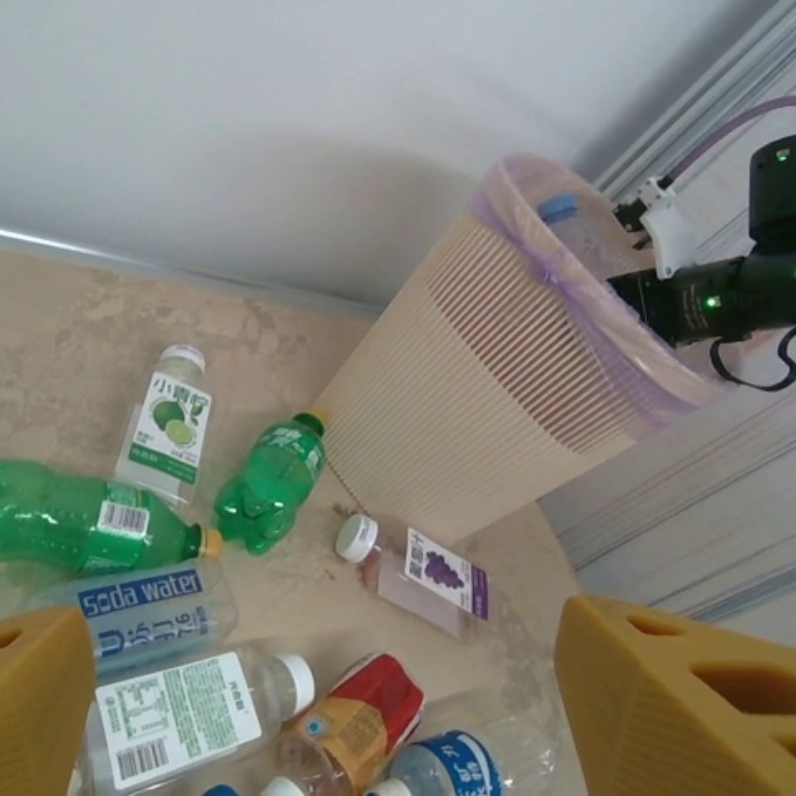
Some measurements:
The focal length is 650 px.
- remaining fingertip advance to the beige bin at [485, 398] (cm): 39.2
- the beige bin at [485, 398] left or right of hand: right
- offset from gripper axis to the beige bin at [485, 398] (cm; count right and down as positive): (13.3, 15.7)
